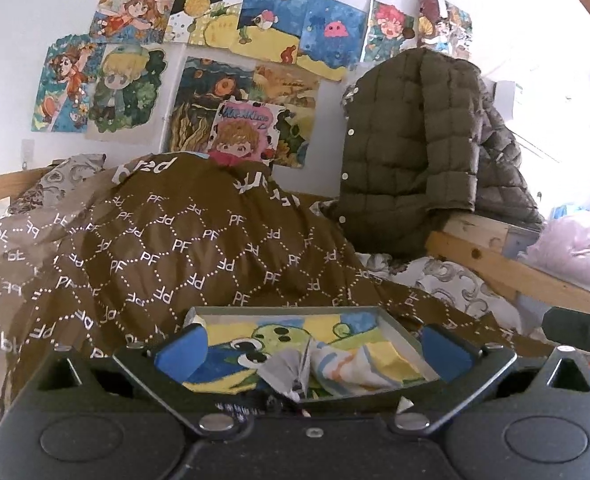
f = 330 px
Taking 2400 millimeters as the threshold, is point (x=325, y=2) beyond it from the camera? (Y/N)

N.

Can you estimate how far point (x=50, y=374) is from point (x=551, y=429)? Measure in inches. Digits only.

4.8

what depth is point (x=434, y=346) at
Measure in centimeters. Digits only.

12.0

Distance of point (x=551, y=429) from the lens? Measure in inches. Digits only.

1.7

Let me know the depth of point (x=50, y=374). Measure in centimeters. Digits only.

6.9

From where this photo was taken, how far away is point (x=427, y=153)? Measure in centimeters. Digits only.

85.9

